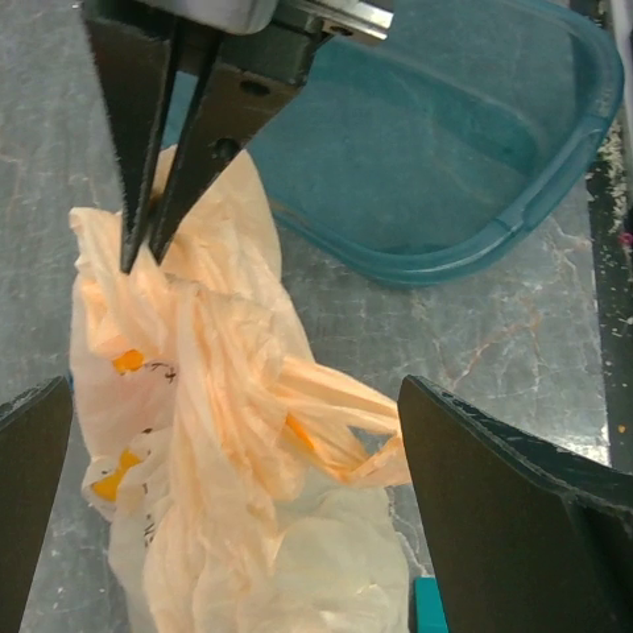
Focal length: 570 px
how far sideways is the plastic bag at pixel x=238, y=480 from the tool tip
Roughly is fine.
Right by 1mm
Say the depth of the plastic bag at pixel x=238, y=480. Roughly is fine.
182mm
